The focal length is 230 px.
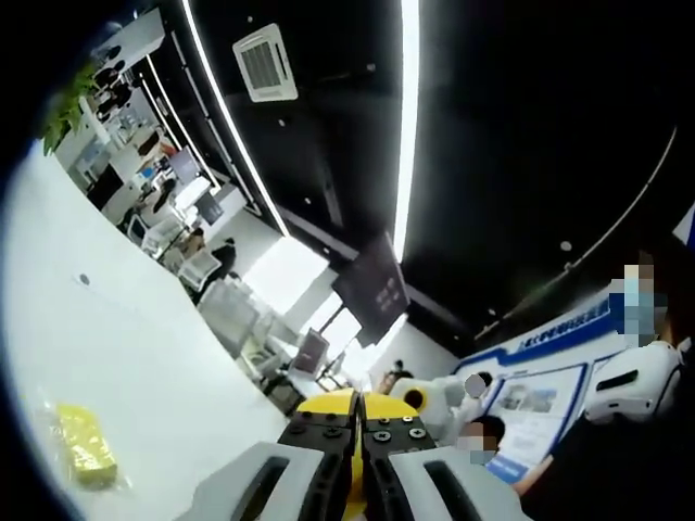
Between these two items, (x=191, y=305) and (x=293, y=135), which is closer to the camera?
(x=191, y=305)

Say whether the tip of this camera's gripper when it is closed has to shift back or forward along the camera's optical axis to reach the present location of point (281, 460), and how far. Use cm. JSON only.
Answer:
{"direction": "back", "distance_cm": 7.3}

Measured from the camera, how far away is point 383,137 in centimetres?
191.6

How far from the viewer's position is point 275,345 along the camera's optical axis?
2196 mm

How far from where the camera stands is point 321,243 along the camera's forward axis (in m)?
4.891

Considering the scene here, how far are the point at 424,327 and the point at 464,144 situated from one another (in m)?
3.841

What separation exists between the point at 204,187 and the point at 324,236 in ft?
13.505

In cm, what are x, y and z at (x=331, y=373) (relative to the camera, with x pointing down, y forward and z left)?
(78.4, 190.8, 24.2)

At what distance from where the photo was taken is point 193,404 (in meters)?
0.373

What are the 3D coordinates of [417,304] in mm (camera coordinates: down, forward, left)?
(368, 4154, -1074)

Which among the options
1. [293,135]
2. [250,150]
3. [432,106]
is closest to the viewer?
[432,106]

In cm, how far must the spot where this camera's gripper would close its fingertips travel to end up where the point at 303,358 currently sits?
94.4

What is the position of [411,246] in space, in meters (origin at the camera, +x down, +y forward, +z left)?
(-0.524, 3.130, -0.720)

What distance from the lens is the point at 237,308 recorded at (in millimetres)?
1488

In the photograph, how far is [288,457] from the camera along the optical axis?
0.053m

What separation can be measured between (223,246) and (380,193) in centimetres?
250.1

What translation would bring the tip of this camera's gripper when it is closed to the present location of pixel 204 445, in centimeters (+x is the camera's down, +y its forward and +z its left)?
(26.0, 16.0, 29.6)

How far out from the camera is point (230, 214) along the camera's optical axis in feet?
17.902

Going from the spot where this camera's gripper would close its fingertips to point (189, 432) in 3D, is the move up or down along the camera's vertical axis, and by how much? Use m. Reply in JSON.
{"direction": "down", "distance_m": 0.235}

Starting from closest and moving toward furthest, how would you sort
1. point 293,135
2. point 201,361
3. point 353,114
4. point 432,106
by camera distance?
point 201,361 < point 432,106 < point 353,114 < point 293,135

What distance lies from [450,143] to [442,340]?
394.8 centimetres

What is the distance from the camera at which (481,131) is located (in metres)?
1.289

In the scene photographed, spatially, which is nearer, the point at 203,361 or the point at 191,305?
the point at 203,361

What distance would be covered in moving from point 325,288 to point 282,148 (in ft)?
10.438

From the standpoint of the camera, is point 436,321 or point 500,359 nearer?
point 500,359

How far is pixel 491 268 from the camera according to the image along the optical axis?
243.9 cm

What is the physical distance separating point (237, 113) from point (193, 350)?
3905mm
